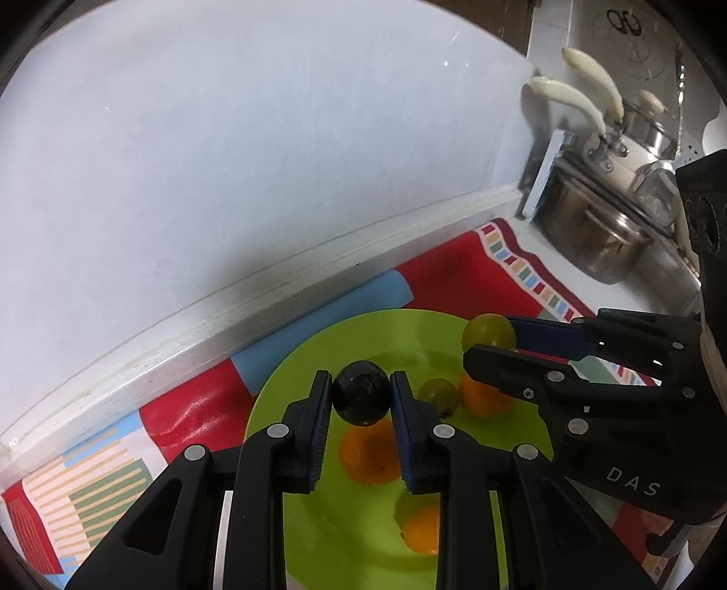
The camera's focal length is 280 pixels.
In this photo, of the lime-green round plastic plate at (x=318, y=359) and the dark fruit at (x=361, y=398), the more distant one is the lime-green round plastic plate.
Between pixel (x=151, y=149) and pixel (x=261, y=238), the one that comes first in depth is pixel (x=151, y=149).
Relative to the camera, pixel (x=358, y=217) sits at a depth of 203 millimeters.
The depth of pixel (x=425, y=543) is 104 millimeters.
Pixel (x=451, y=343) lies at roughly 203 millimeters from the camera.
From the lens, pixel (x=162, y=395) is about 154 millimeters away.
From the viewpoint of this photo, pixel (x=242, y=452) is 65 millimeters away.
The straight-line distance between pixel (x=261, y=238) and the dark fruit at (x=361, y=398) is 113 millimeters.
